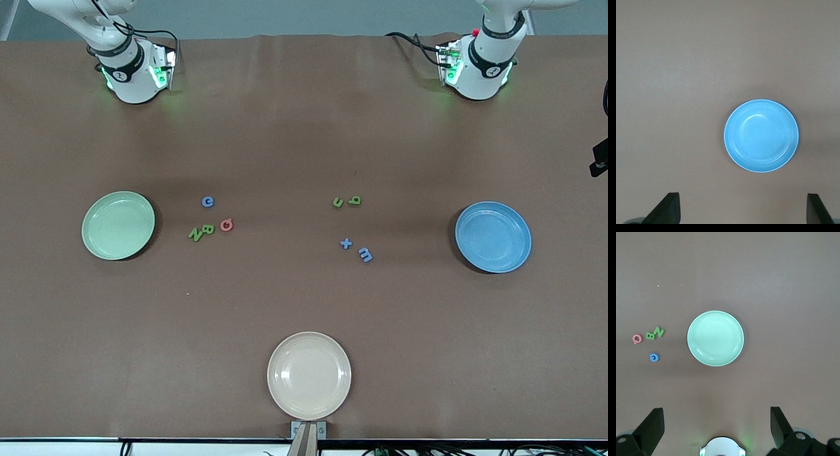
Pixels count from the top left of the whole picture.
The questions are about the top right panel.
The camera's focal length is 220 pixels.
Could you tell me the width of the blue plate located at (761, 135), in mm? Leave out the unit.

201

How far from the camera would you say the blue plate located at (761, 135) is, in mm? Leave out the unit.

596

